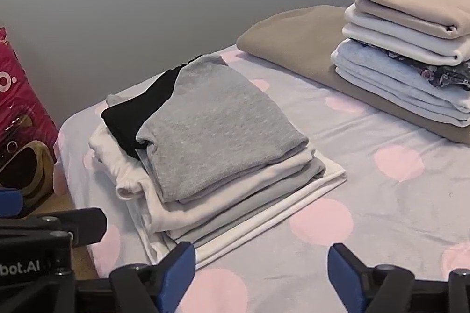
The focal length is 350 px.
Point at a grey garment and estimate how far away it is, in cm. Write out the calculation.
Position in the image: (291, 183)
Opposite edges: (182, 241), (324, 166)
Size in pixels = √((324 - 182)² + (241 - 166)²) = 161 px
True size ≈ 17.6 cm
Distance = focal length × true size / size in pixels = 350 × 17.6 / 161 = 38.3 cm
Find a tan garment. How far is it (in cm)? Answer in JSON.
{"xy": [433, 6], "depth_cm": 37.2}
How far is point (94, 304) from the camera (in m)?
0.08
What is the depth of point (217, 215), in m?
0.36
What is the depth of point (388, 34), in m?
0.44
